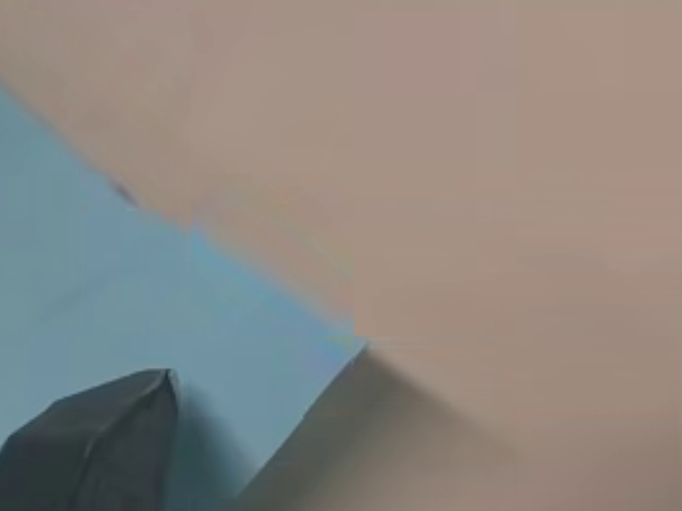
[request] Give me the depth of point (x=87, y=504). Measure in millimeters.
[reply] 72
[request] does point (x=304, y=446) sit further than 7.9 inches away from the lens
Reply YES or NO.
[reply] NO
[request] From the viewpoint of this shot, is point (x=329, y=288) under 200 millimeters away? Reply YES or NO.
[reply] YES
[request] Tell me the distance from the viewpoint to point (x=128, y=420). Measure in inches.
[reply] 3.3
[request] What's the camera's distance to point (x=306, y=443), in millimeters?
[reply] 108
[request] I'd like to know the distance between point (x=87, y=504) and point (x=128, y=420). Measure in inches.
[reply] 0.5
